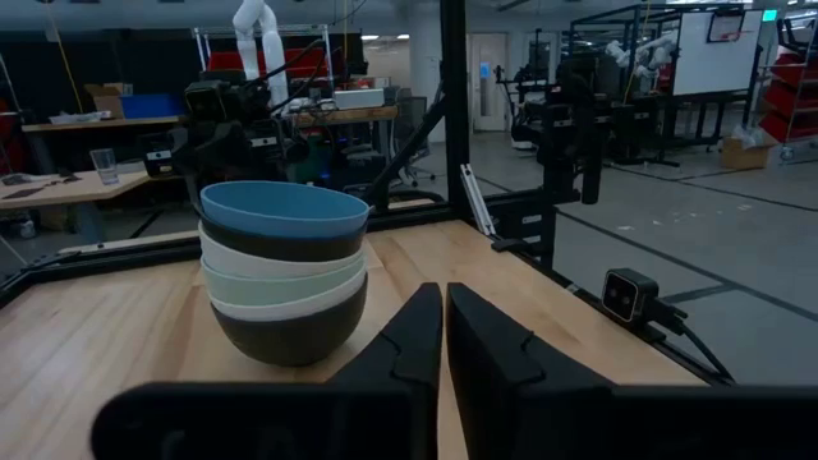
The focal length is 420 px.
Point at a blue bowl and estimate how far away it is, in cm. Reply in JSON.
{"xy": [257, 197], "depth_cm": 41.7}
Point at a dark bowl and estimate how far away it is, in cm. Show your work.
Position in the image: (290, 343)
Edges: (230, 340), (361, 316)
Size in pixels = √((361 − 230)² + (340 − 316)²) = 133 px
Actual size ≈ 12.0 cm
Distance from the camera = focal length × actual size ÷ size in pixels = 420 × 12.0 ÷ 133 = 37.9 cm
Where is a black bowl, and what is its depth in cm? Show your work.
Position in the image: (294, 249)
Edges: (208, 234), (361, 246)
Size in pixels = √((361 − 208)² + (246 − 234)²) = 153 px
Actual size ≈ 12.8 cm
Distance from the camera = focal length × actual size ÷ size in pixels = 420 × 12.8 ÷ 153 = 35.1 cm
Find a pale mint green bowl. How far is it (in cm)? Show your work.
Position in the image: (234, 289)
Edges: (206, 282), (351, 278)
Size in pixels = √((351 − 206)² + (282 − 278)²) = 145 px
Actual size ≈ 12.5 cm
Distance from the camera = focal length × actual size ÷ size in pixels = 420 × 12.5 ÷ 145 = 36.2 cm
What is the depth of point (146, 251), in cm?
72.2
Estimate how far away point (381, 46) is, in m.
4.852
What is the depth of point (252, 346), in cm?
37.1
